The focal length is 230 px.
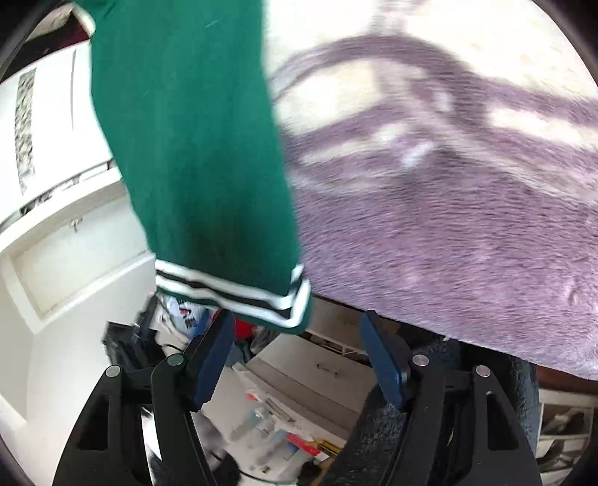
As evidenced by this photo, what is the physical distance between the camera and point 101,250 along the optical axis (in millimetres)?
2158

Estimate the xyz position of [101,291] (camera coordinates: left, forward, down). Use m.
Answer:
(2.544, 2.199, 0.506)

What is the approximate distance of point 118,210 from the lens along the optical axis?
7.291ft

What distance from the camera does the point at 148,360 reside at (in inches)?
8.97

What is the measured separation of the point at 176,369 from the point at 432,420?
89 mm

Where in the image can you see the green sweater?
(194, 142)

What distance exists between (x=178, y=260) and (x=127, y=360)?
0.175 meters

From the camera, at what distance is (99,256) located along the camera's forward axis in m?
2.149

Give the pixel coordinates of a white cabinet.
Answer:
(67,209)

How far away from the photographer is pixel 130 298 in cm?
249.5

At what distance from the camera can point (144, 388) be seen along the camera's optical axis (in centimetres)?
6.1

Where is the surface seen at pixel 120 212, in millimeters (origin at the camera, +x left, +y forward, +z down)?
(2201, 2260, -504)

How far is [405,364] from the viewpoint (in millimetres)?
75

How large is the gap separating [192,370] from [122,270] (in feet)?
10.985

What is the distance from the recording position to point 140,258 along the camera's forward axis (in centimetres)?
271.4

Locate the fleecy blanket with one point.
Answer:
(448,209)

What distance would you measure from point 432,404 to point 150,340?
30.2 centimetres
